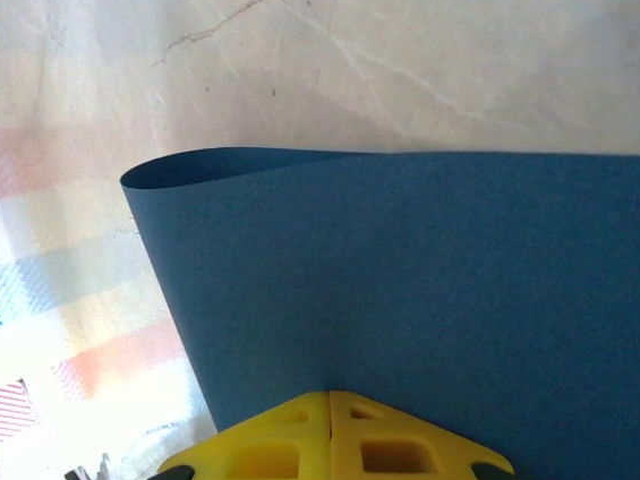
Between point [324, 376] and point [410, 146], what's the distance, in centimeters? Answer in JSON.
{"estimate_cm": 4.9}
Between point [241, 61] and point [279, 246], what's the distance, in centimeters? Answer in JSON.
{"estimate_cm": 3.5}
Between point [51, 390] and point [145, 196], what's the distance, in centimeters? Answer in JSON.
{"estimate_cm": 40.2}
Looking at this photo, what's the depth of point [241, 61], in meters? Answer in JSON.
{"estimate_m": 0.084}
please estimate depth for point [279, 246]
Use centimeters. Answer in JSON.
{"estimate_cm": 8.2}
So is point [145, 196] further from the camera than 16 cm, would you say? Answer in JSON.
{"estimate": false}
